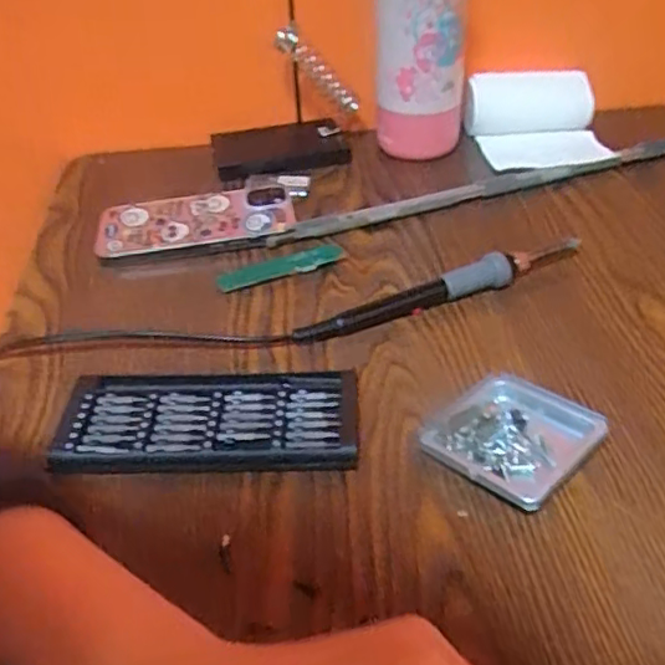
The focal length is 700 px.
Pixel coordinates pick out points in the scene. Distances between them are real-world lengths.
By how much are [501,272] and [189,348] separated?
19.8 cm

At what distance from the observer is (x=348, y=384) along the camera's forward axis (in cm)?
37.5

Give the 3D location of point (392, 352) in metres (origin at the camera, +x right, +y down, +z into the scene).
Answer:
(0.035, 0.012, 0.407)

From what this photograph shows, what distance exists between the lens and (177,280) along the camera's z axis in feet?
1.648

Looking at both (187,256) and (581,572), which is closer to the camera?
(581,572)

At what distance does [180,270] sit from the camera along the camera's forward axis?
496mm

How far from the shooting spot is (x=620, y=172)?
53.7cm

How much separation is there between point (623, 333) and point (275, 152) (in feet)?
1.025

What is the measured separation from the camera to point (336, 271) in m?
0.466

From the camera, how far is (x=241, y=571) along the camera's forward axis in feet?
1.025

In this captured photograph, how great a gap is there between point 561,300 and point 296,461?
201 mm

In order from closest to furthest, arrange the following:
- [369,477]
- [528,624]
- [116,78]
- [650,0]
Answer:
[528,624] < [369,477] < [116,78] < [650,0]

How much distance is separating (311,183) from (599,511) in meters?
0.332

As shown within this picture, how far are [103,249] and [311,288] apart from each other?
159mm

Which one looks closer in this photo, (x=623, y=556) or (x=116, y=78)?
(x=623, y=556)

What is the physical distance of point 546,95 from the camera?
0.559 m

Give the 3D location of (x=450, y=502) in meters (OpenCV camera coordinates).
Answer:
(0.055, 0.080, 0.326)

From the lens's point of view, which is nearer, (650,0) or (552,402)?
(552,402)

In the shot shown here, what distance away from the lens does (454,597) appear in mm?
291

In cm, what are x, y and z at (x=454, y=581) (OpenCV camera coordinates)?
(5.2, 10.6, 29.5)

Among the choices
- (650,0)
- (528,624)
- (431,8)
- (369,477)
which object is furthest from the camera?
(650,0)

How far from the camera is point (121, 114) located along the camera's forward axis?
2.107 ft

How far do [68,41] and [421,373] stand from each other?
36.1cm
